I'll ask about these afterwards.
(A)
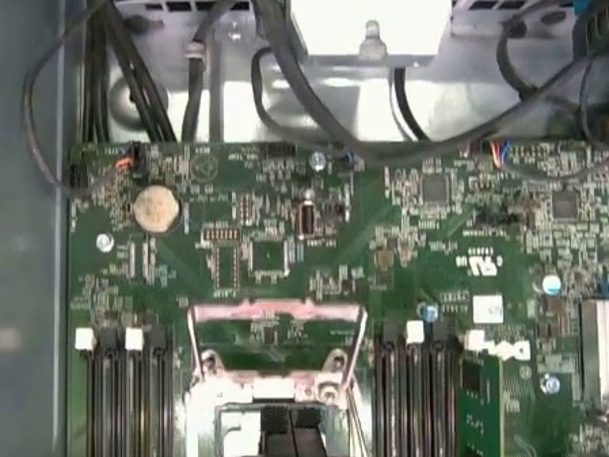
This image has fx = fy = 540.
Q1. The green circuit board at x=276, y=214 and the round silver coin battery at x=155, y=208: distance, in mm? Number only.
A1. 53

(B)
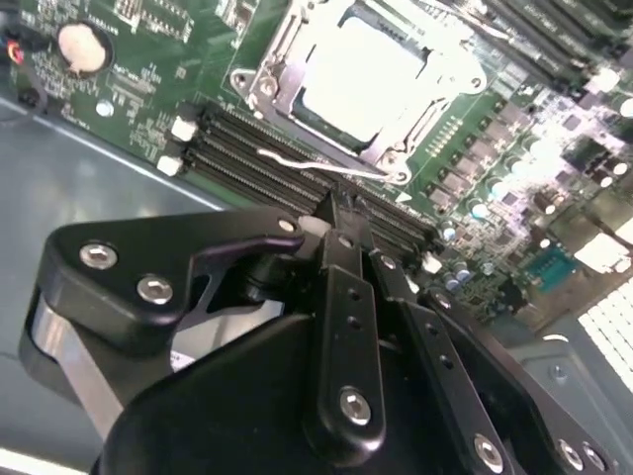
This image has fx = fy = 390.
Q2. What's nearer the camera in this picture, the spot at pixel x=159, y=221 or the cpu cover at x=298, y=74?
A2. spot at pixel x=159, y=221

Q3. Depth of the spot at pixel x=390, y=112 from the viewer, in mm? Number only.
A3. 182

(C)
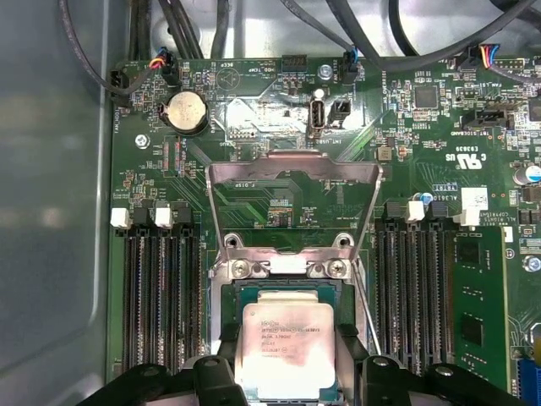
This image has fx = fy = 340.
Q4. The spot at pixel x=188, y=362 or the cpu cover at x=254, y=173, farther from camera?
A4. cpu cover at x=254, y=173

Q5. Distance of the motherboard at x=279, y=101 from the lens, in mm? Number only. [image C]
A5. 173

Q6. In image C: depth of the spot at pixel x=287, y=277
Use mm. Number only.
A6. 161

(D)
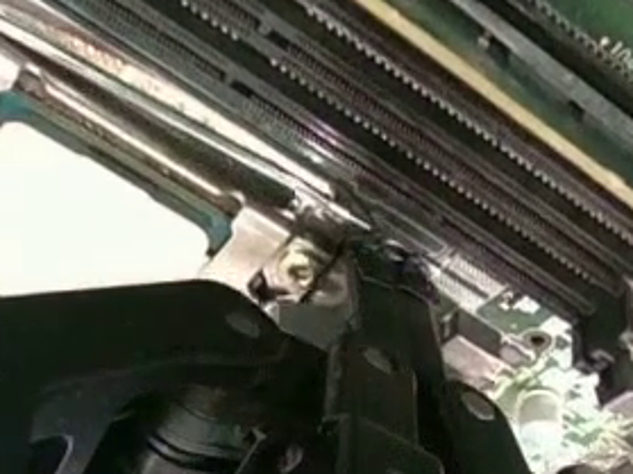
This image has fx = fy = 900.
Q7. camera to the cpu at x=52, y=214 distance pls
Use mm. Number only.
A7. 154

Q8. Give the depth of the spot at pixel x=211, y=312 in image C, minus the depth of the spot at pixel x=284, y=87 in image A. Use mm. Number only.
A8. -91

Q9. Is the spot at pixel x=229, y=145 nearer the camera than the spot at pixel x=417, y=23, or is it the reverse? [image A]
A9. spot at pixel x=417, y=23

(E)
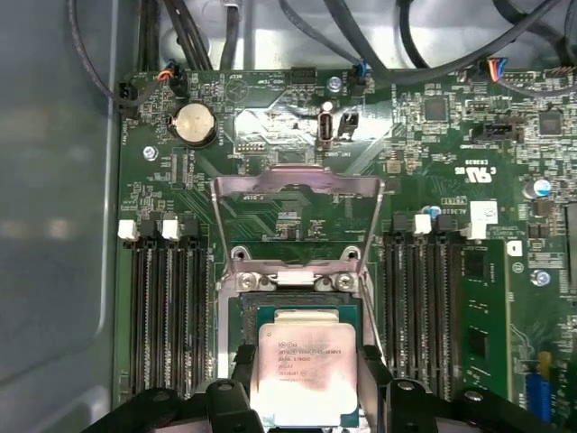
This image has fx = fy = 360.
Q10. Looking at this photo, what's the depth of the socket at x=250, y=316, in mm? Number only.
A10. 167

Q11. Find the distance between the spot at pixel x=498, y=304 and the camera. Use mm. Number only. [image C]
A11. 133

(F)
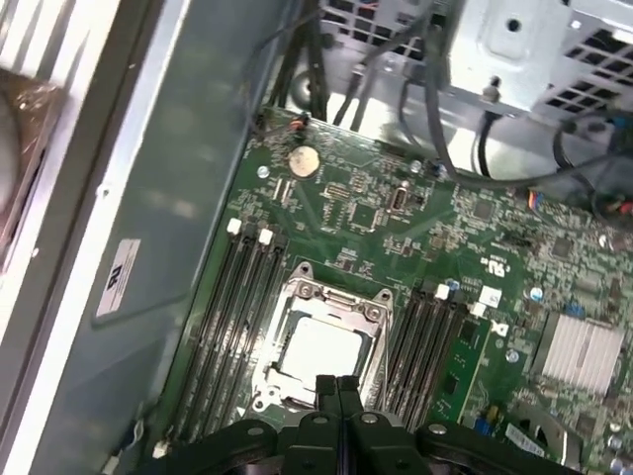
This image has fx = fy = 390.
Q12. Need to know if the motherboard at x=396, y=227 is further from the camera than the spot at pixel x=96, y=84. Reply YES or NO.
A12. YES

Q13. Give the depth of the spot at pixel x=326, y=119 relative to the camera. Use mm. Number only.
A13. 271

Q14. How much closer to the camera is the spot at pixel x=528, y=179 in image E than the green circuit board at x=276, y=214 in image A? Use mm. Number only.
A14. 59

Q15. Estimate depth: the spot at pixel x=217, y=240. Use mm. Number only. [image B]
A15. 90

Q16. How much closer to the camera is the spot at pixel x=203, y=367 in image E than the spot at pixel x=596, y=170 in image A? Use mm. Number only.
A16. 77

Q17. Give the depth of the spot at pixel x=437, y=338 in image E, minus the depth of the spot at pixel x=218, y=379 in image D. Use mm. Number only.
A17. 64

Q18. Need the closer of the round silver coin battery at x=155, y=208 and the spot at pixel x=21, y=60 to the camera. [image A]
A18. spot at pixel x=21, y=60

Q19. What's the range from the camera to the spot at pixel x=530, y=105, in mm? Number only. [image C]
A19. 171

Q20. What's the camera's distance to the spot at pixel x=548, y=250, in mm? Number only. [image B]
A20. 226

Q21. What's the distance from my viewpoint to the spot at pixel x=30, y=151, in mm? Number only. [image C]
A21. 118

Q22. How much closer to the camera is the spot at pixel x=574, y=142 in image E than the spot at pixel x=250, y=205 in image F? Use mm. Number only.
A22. 80

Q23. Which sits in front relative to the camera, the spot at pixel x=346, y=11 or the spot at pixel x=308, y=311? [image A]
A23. spot at pixel x=346, y=11

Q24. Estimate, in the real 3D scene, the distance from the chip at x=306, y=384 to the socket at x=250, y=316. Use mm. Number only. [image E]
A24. 39

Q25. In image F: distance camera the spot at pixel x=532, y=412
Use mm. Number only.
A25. 219

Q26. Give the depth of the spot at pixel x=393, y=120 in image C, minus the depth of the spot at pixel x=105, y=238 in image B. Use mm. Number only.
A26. 97

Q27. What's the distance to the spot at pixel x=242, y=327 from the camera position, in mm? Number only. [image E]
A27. 173

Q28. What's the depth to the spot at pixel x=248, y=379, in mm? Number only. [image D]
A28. 109

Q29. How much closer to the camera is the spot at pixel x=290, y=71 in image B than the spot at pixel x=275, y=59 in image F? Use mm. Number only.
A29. 92

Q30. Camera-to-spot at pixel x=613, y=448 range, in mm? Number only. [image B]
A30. 157

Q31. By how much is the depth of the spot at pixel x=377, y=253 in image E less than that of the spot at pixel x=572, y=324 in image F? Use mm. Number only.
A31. 71

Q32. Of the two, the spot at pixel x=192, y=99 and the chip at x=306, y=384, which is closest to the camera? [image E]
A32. chip at x=306, y=384

